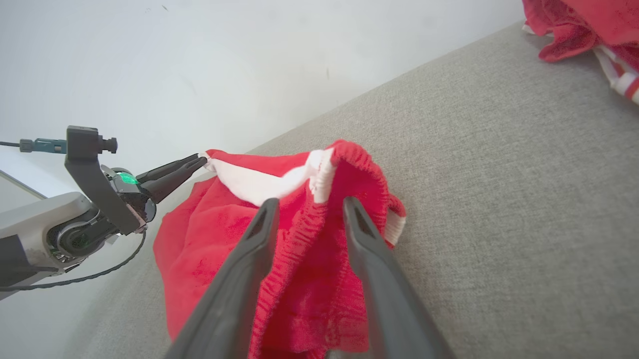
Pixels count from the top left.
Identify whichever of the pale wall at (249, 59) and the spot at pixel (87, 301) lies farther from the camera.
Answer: The pale wall at (249, 59) is further.
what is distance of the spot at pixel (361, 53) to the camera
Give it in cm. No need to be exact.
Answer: The depth is 42 cm.
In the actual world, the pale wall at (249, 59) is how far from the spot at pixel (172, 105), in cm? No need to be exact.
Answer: Approximately 23 cm.
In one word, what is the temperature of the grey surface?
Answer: Unknown
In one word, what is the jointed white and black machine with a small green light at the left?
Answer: Robot
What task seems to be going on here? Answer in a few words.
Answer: Handling or folding red cloth
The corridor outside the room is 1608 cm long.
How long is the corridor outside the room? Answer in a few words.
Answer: 1608 cm
